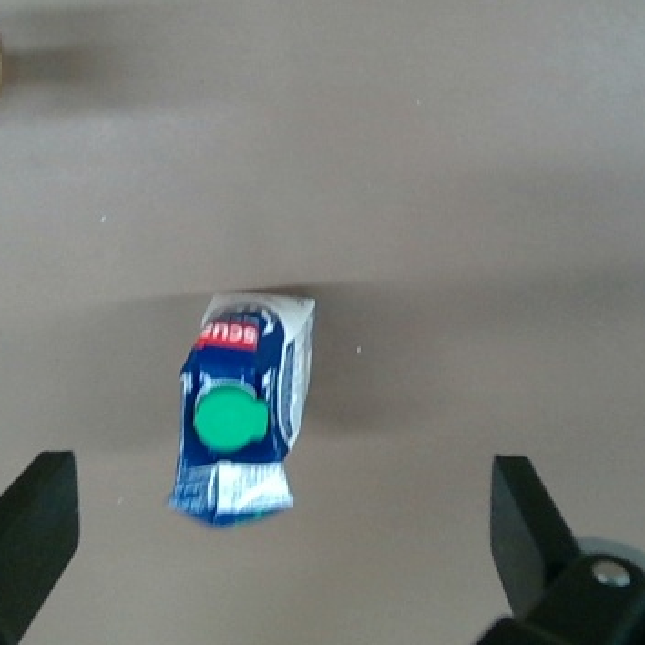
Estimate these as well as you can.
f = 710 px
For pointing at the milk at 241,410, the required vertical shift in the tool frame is down.
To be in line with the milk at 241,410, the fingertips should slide 3 cm to the left.
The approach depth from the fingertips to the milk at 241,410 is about 18 cm.
